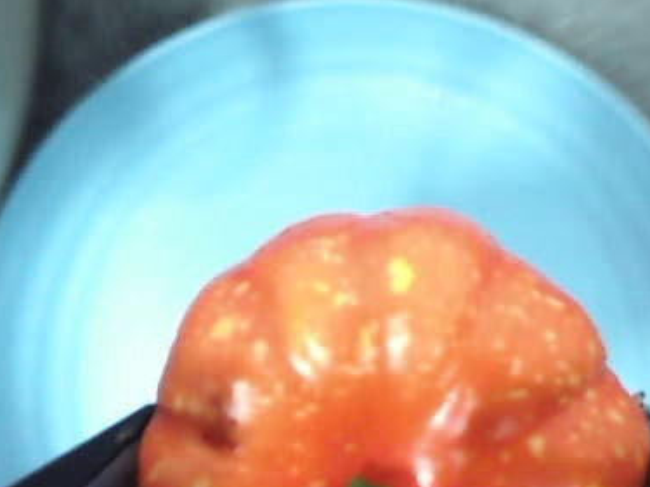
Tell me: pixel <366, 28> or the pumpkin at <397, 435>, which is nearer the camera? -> The pumpkin at <397, 435>
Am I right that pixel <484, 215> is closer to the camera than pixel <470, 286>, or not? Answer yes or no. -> No
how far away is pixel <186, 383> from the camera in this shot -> Approx. 11.0 centimeters
